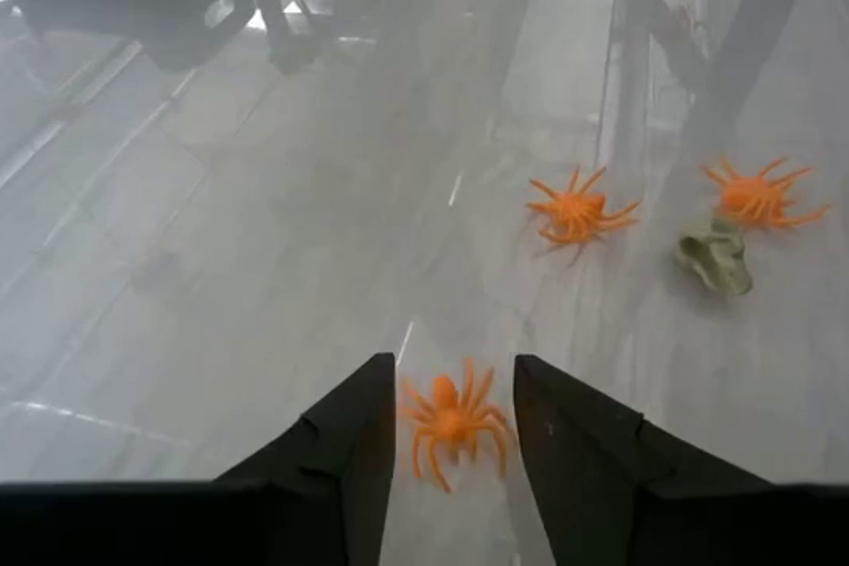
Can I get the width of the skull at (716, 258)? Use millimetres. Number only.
19
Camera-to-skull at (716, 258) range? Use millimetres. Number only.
131
